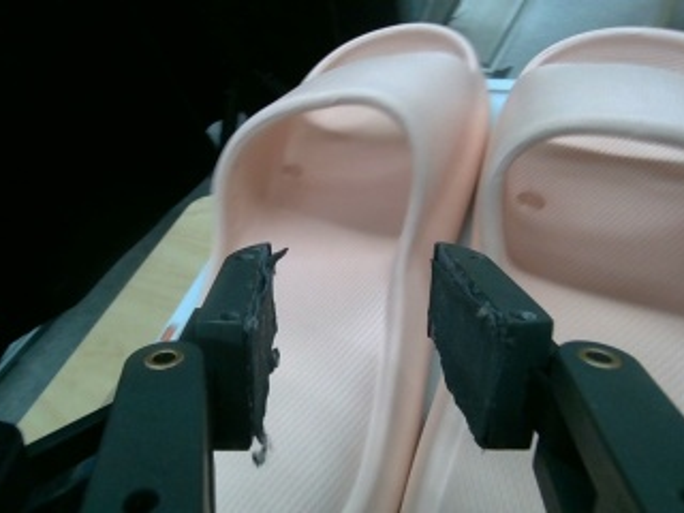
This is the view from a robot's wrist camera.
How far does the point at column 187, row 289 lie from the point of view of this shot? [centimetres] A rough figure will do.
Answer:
45 cm
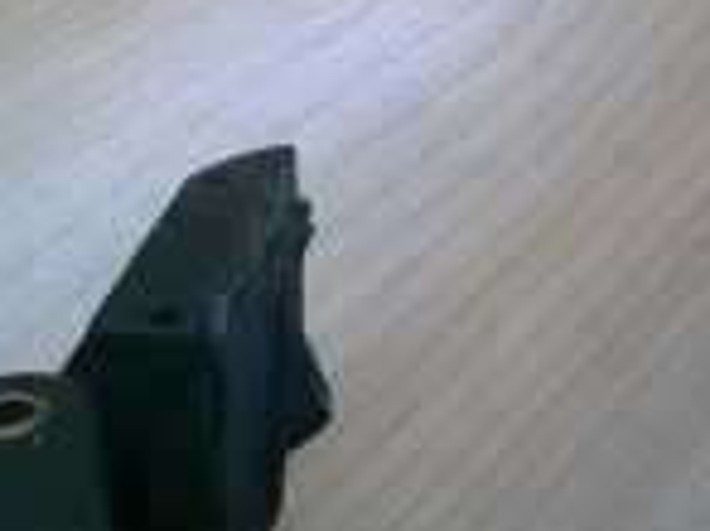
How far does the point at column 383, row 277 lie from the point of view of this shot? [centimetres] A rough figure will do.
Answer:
16 cm
